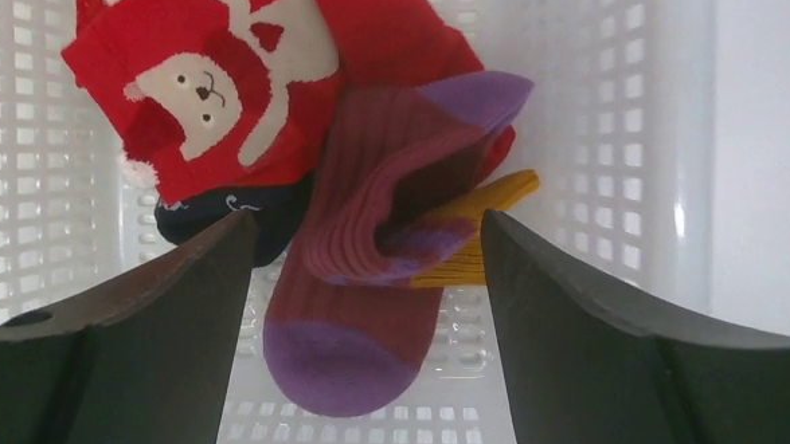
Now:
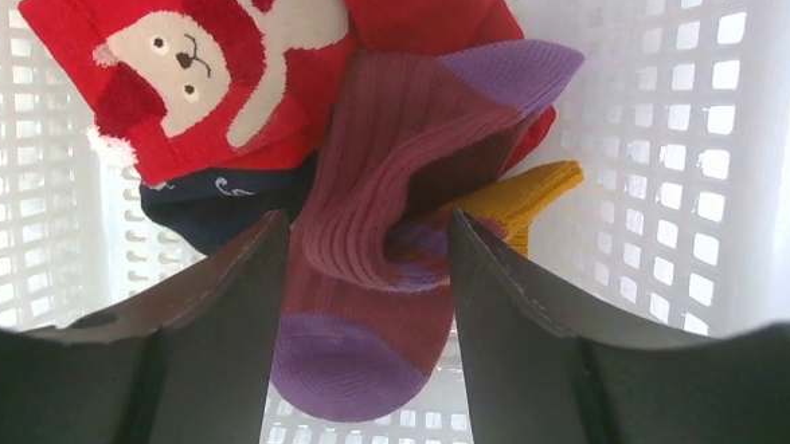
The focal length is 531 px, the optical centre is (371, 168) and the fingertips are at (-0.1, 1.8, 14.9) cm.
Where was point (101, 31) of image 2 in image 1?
[131, 71]
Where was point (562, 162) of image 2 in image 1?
[522, 171]
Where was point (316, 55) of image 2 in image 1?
[313, 87]
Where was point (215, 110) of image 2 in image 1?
[228, 135]
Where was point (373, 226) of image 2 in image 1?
[364, 230]
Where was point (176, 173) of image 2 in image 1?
[192, 192]
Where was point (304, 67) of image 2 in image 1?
[303, 97]
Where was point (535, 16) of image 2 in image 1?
[492, 53]
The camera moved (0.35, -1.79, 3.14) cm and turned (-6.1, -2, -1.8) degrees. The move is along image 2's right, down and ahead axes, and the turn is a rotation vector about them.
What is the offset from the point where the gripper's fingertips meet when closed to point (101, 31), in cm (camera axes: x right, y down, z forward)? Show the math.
In image 1: (131, 71)
Lens distortion: small
With the camera's turn undone = (131, 71) rotated by (6.1, 2, 1.8) degrees = (151, 6)
Shift in x = 151 - 101 = 50 px
Pixels from centre = 151 - 371 = -220 px
Depth = (focal length * move right - pixels from centre * move ahead) / shift = (531 * 0.35 - (-220) * 3.14) / 50 = (185.85 - (-690.8)) / 50 = 876.65 / 50 = 17.5 cm
Right of the camera = (x - centre x) * depth / focal length = (101 - 371) * 17.5 / 531 = -8.9 cm
Down from the camera = (y - centre y) * depth / focal length = (31 - 168) * 17.5 / 531 = -4.5 cm
From the fingertips = (right, down, depth) - fingertips = (-8.9, -4.5, 17.5) - (-0.1, 1.8, 14.9) = (-8.8, -6.3, 2.6) cm
If I closed now, would that point be between the fingertips? no
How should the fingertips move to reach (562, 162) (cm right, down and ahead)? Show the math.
In image 1: (522, 171)
Lens distortion: small
With the camera's turn undone = (522, 171) rotated by (6.1, 2, 1.8) degrees = (544, 119)
Shift in y = 119 - 162 = -43 px
Pixels from centre = 119 - 168 = -49 px
Depth = (focal length * move down - pixels from centre * move ahead) / shift = (531 * (-1.79) - (-49) * 3.14) / (-43) = (-950.49 - (-153.86)) / (-43) = -796.63 / (-43) = 18.5 cm
Right of the camera = (x - centre x) * depth / focal length = (562 - 371) * 18.5 / 531 = 6.7 cm
Down from the camera = (y - centre y) * depth / focal length = (162 - 168) * 18.5 / 531 = -0.2 cm
From the fingertips = (right, down, depth) - fingertips = (6.7, -0.2, 18.5) - (-0.1, 1.8, 14.9) = (6.8, -2.0, 3.6) cm
If I closed now, would that point be between the fingertips? no
